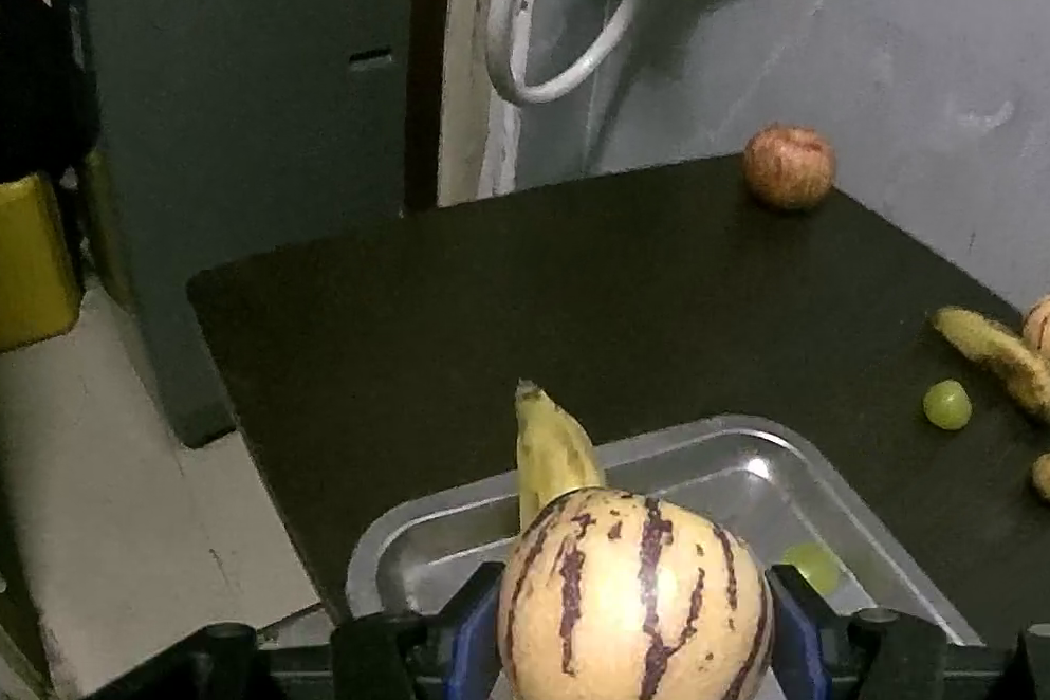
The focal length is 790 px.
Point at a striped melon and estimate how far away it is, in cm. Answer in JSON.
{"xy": [634, 629], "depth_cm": 11.9}
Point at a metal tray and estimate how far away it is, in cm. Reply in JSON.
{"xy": [736, 462], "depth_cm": 35.3}
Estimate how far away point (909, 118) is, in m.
0.54
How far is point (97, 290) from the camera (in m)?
1.45
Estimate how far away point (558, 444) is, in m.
0.28
